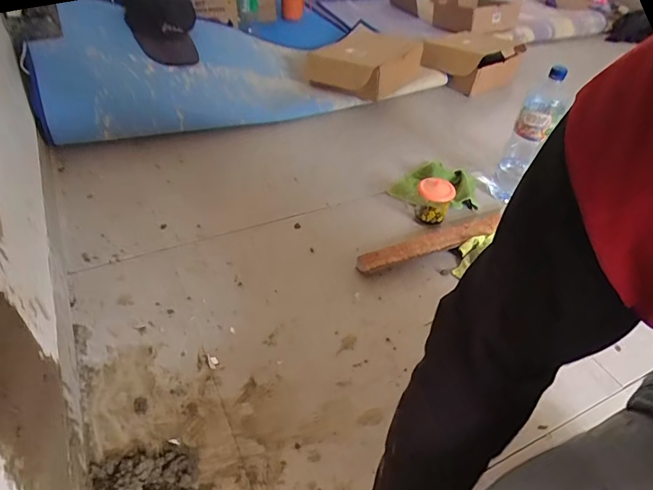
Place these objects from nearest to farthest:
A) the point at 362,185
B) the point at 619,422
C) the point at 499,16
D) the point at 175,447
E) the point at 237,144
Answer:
the point at 619,422 → the point at 175,447 → the point at 237,144 → the point at 362,185 → the point at 499,16

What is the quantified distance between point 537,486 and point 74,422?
53.5 centimetres

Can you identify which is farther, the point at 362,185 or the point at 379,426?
the point at 362,185

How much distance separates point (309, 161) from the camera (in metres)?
1.142

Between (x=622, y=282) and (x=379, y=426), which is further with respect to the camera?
(x=379, y=426)

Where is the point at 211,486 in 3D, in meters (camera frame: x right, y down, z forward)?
(-0.150, 0.315, 0.580)

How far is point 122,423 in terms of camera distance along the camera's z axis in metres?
0.626

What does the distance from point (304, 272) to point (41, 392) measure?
496mm

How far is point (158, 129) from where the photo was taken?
1.187 m

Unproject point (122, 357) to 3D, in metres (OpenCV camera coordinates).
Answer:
(-0.320, 0.177, 0.699)

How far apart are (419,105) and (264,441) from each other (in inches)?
48.77

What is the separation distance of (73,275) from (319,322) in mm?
469

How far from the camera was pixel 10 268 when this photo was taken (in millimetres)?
493

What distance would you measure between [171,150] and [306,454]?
806mm

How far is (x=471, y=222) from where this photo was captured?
0.978 meters

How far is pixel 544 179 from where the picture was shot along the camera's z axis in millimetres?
306

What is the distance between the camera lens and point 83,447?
596mm

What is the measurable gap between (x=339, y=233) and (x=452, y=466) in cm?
61.5

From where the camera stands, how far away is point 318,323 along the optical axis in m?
0.792

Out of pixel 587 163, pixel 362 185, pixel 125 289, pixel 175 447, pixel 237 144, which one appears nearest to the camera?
pixel 587 163

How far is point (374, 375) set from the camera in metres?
0.717

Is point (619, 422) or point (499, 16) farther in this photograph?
point (499, 16)

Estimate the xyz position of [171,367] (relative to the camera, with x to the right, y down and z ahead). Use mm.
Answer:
(-243, 193, 698)
